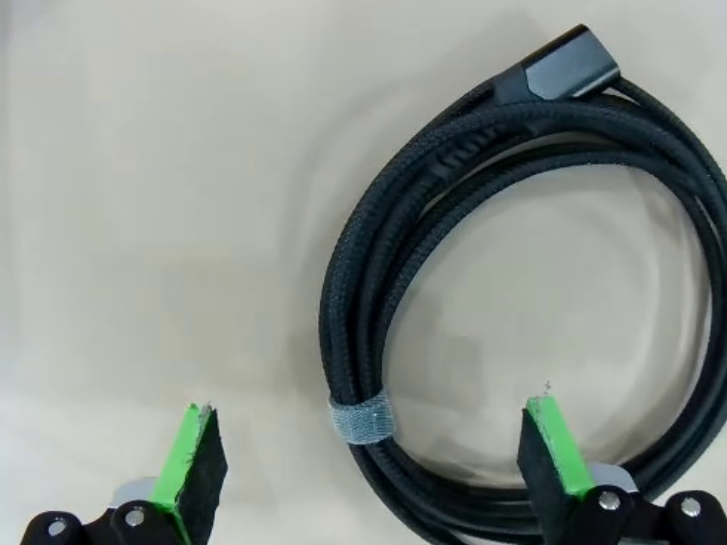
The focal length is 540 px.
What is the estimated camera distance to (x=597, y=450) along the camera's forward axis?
0.16 m

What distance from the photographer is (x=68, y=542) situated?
0.274 ft

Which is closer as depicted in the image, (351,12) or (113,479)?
(351,12)

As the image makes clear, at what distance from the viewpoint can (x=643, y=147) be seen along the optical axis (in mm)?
135

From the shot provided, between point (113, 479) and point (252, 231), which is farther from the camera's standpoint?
point (113, 479)

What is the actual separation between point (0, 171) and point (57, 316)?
2.05 inches

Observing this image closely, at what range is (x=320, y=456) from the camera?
0.17 meters

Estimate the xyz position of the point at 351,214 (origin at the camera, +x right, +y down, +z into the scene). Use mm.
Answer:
(-3, -16, 148)

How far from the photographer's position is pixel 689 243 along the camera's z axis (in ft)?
0.49

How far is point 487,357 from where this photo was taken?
157 millimetres

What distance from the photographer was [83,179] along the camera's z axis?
14.6 centimetres

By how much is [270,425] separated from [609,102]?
14.0 centimetres

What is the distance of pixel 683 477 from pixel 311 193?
6.66 inches

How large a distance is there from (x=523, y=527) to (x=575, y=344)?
0.07m

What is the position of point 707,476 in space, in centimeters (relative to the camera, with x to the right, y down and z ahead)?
(13.3, 7.9, 16.7)

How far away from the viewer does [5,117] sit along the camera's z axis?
0.14m
